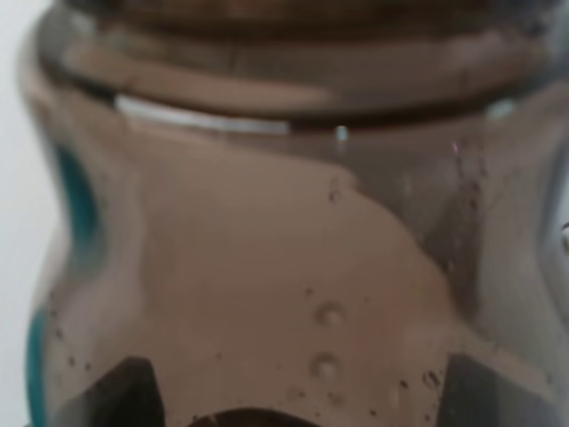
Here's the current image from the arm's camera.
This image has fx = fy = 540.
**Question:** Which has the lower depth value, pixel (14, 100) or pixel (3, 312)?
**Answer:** pixel (3, 312)

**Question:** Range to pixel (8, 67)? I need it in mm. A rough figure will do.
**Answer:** 347 millimetres

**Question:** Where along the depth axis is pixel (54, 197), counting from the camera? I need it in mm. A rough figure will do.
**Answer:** 322 millimetres

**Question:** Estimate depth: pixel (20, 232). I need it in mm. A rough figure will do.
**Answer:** 301 millimetres

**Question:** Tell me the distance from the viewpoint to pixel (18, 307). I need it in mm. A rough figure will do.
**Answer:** 281 millimetres

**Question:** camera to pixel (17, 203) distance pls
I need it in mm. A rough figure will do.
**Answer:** 309 millimetres

